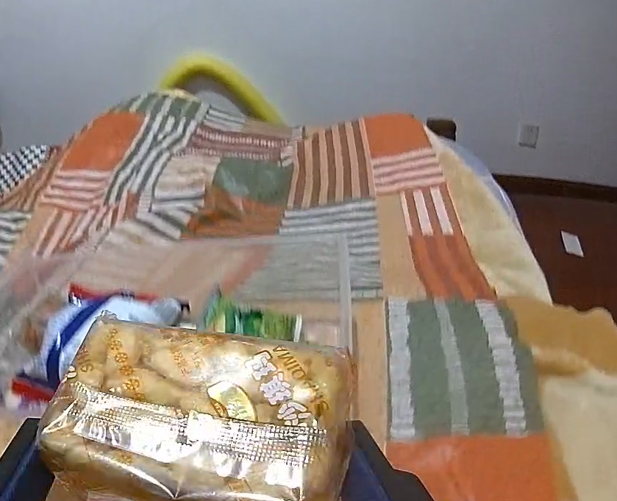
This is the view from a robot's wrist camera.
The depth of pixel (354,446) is 4 in.
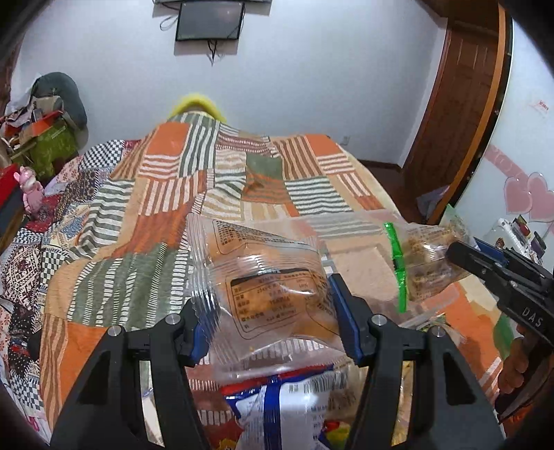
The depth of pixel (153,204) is 17 in.
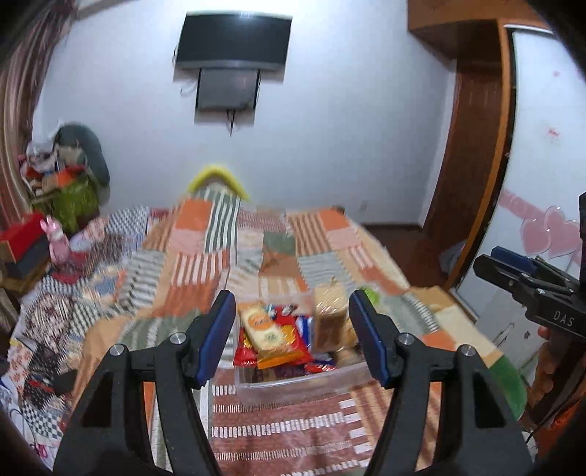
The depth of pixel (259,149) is 59 in.
